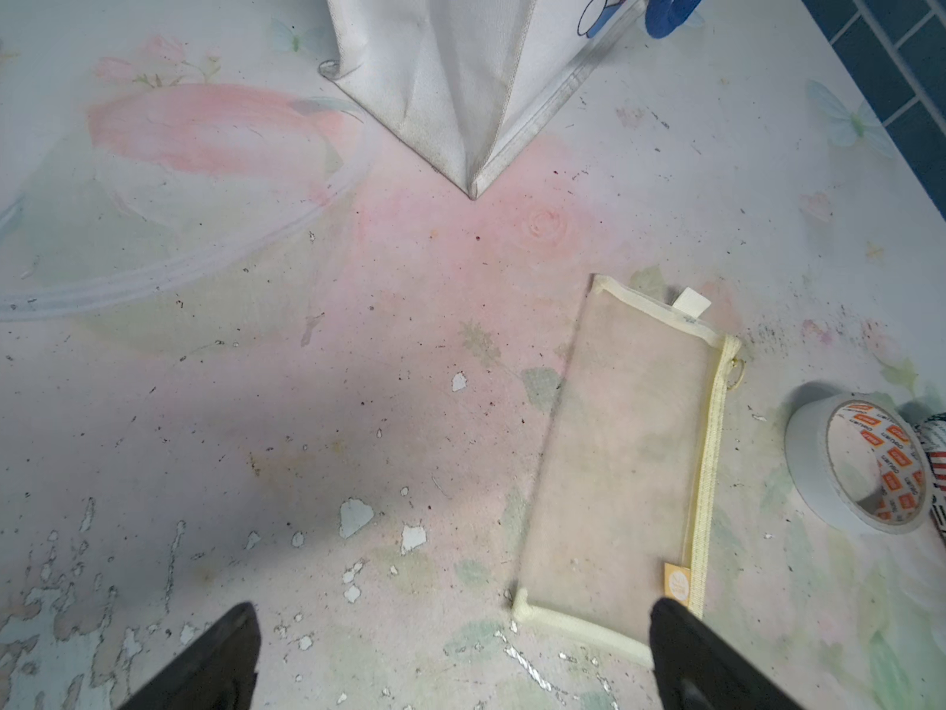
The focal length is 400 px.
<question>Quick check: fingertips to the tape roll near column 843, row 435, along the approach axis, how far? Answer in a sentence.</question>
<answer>The axial distance from the jaws to the tape roll near column 843, row 435 is 19.6 cm.</answer>
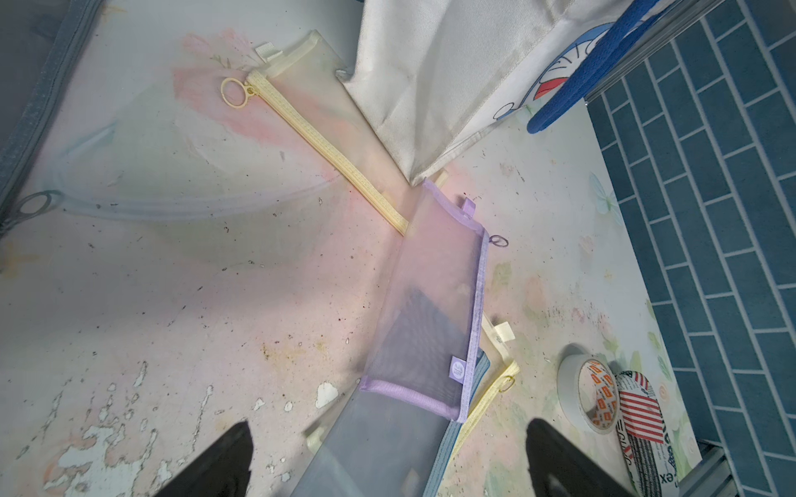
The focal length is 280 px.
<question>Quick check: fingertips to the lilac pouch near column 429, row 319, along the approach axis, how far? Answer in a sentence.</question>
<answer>The axial distance from the jaws to the lilac pouch near column 429, row 319 is 18.9 cm.</answer>
